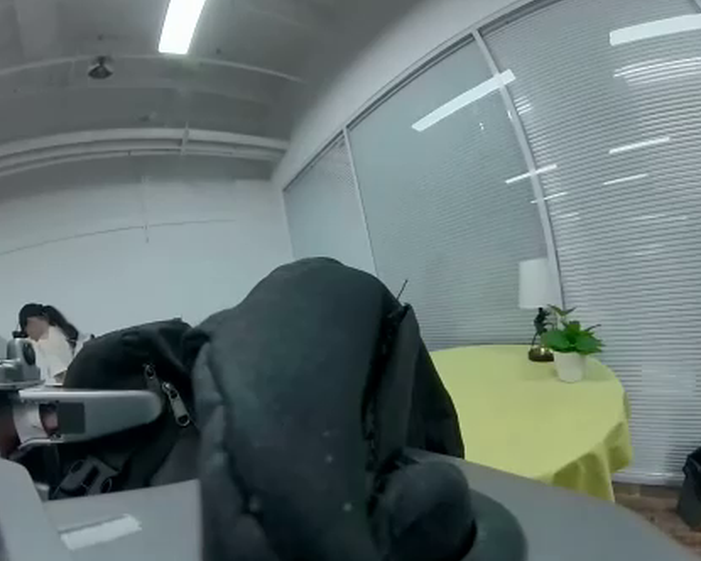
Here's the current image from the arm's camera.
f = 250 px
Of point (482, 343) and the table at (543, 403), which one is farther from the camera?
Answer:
Point (482, 343)
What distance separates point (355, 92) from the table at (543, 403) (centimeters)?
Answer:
223 centimeters
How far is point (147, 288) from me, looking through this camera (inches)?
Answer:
80 inches
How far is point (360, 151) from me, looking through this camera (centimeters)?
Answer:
182 centimeters
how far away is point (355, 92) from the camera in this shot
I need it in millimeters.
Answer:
1777 millimeters
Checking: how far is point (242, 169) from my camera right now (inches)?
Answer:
111 inches
